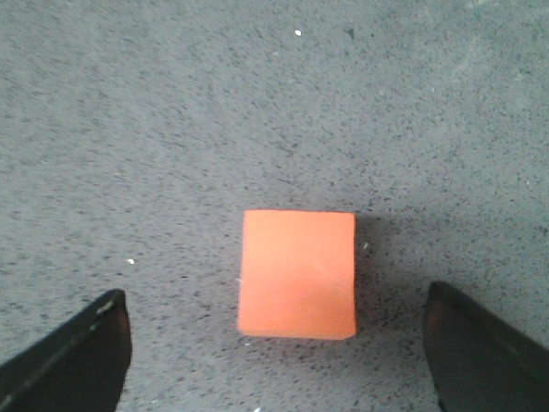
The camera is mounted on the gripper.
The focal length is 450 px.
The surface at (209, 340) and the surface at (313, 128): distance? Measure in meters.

approx. 0.163 meters

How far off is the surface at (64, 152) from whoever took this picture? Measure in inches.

approx. 12.8 inches

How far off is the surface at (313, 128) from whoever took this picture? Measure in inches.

approx. 13.1 inches

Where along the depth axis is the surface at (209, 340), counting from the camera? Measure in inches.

approx. 11.1 inches

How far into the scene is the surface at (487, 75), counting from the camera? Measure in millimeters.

approx. 348 millimeters

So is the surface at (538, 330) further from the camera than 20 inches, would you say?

no

